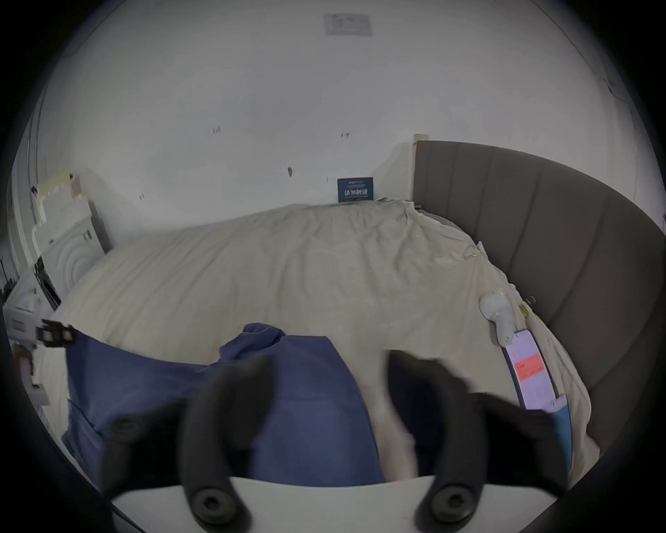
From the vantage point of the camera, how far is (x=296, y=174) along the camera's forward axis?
2.816 ft

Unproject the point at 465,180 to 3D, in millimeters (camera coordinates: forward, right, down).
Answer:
(448, 378, -246)

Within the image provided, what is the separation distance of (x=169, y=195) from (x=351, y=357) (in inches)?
48.14

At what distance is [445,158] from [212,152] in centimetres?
100.8

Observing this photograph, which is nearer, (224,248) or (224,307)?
(224,307)

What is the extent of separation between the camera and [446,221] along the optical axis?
21.16 inches

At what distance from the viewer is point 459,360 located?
0.235 metres

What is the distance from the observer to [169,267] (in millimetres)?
515

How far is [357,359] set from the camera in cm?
26.3

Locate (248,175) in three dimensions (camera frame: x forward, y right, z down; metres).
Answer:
(0.831, -0.409, -0.444)

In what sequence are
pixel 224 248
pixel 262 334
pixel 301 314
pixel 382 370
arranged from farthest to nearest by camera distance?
pixel 224 248 > pixel 301 314 > pixel 262 334 > pixel 382 370

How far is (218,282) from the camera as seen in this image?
1.410ft

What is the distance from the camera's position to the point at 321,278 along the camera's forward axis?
0.420m

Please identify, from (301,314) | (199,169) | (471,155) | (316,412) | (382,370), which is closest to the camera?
(316,412)

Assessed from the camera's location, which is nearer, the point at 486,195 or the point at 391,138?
the point at 486,195

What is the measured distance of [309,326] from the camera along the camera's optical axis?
0.320 meters

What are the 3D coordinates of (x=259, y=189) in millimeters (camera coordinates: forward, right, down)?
(878, -361, -379)

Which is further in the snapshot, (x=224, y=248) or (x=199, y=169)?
(x=199, y=169)

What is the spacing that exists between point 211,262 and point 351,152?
0.752 meters

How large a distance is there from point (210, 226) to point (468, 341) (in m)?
1.027

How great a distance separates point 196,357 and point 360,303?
1.026 feet

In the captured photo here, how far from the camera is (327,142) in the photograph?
786 millimetres

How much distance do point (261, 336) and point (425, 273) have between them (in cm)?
34.4
